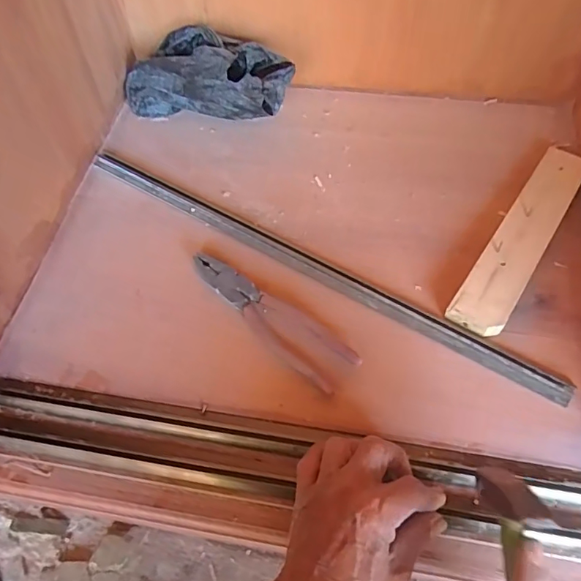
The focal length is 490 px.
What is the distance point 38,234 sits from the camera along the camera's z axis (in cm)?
51.1

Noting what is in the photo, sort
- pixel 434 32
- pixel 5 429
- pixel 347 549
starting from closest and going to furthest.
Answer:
pixel 347 549 → pixel 5 429 → pixel 434 32

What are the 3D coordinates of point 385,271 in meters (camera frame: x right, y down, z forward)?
(0.097, -0.020, 0.500)

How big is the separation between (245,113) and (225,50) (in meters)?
0.070

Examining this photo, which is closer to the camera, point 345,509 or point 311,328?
point 345,509

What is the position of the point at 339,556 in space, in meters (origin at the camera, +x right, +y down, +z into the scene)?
(0.032, 0.172, 0.318)

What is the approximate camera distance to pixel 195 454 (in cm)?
41.0

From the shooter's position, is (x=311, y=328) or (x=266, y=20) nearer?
(x=311, y=328)

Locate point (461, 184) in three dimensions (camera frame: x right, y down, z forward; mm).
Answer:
(193, -120, 553)

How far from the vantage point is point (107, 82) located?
0.610m

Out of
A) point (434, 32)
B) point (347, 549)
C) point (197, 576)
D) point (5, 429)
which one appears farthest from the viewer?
point (434, 32)

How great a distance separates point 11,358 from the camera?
0.464m

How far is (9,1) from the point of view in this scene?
1.411ft

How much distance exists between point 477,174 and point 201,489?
0.441m

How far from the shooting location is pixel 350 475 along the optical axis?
352 millimetres

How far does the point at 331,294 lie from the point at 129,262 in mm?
213

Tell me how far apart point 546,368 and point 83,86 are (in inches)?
22.39

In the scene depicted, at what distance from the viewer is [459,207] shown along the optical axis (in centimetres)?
53.3

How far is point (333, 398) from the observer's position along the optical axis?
0.424m

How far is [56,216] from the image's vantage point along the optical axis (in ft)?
1.765

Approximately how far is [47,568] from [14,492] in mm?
126

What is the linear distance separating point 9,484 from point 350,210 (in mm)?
421

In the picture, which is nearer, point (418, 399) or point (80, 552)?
point (418, 399)
